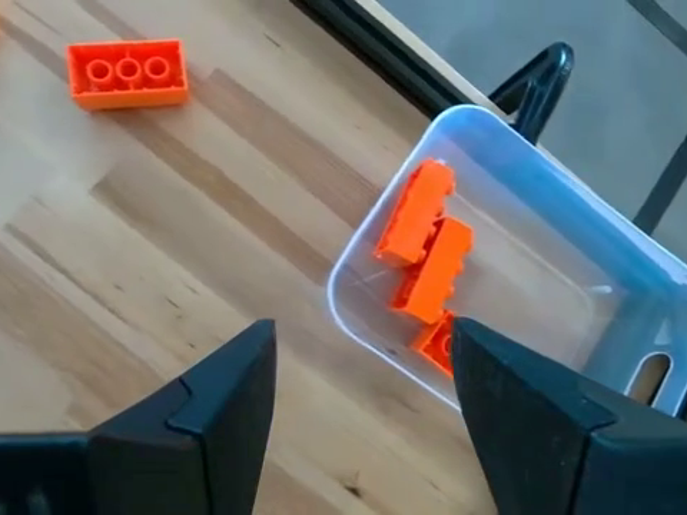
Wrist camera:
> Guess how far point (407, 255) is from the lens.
27.8 centimetres
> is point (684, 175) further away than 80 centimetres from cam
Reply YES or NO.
YES
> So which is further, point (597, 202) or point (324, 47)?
point (324, 47)
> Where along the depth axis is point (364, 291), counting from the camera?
30.5 centimetres
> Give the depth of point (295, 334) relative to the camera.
29.1 centimetres
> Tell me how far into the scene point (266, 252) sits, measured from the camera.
29.3 centimetres
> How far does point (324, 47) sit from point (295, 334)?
19.4 centimetres
